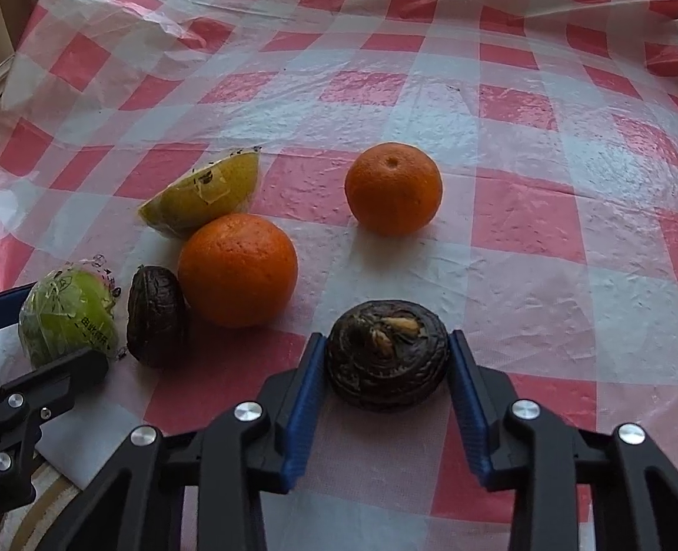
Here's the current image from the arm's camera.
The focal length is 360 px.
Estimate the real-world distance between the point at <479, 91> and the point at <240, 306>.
It's about 22.6 cm.

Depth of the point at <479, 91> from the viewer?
The depth is 22.9 cm.

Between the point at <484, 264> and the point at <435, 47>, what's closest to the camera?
That's the point at <484, 264>.

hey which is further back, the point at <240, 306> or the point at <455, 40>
The point at <455, 40> is further.

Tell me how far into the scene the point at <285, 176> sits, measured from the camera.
Approximately 19.3 cm.

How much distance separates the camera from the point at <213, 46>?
That's 34.1 cm.

